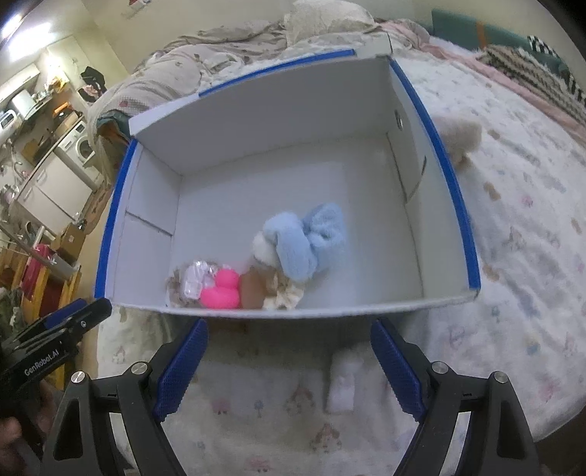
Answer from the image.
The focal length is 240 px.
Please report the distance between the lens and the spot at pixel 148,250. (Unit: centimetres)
27.3cm

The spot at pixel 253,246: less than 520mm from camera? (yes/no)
yes

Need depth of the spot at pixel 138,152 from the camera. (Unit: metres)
0.259m

